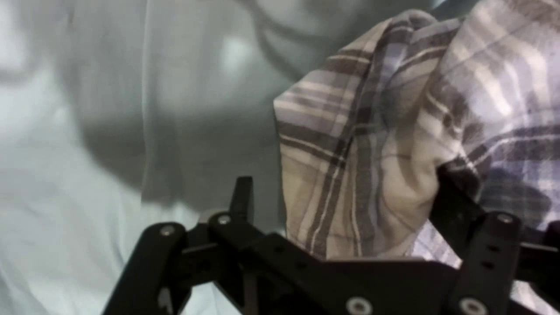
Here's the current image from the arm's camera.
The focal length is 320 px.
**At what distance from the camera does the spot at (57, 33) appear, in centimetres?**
about 21.1 cm

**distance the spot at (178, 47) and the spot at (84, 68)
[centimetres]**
about 7.0 cm

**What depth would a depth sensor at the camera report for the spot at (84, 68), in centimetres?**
about 21.7 cm

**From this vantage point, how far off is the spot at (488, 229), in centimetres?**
about 10.8 cm

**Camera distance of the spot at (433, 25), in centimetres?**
about 16.0 cm

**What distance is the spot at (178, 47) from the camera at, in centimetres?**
about 20.4 cm

